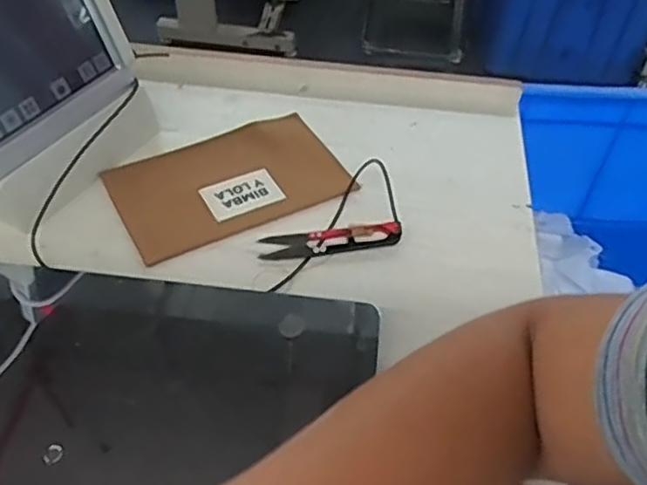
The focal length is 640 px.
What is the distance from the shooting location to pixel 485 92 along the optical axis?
1.939 ft

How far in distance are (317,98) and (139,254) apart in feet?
0.773

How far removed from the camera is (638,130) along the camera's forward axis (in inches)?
28.14

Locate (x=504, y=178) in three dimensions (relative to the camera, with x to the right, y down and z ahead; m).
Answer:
(0.152, -0.054, 0.539)

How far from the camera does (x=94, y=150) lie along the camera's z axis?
508mm

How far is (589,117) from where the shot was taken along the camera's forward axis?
0.710 metres

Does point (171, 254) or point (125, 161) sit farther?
point (125, 161)

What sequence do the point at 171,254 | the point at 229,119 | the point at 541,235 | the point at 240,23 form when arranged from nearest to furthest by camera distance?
the point at 171,254, the point at 229,119, the point at 541,235, the point at 240,23

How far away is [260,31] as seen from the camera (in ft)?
6.874

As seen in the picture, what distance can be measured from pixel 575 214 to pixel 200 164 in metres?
0.514

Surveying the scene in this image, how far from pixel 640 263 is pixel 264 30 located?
1565 mm

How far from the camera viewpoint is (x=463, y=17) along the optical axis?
2037 millimetres

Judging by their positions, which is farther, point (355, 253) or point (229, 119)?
point (229, 119)

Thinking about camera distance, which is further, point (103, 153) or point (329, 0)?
point (329, 0)

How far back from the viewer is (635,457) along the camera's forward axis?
0.797 ft

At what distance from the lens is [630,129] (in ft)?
2.349

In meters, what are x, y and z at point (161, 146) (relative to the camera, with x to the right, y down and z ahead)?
(-0.140, -0.084, 0.556)

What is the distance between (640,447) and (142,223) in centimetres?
36.6

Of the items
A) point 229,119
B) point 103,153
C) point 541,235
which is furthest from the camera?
point 541,235

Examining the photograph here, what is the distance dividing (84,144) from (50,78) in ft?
0.175

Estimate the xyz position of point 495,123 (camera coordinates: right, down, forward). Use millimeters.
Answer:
(158, -109, 587)

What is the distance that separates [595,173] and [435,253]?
15.43 inches

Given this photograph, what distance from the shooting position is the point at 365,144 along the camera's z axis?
0.555 m
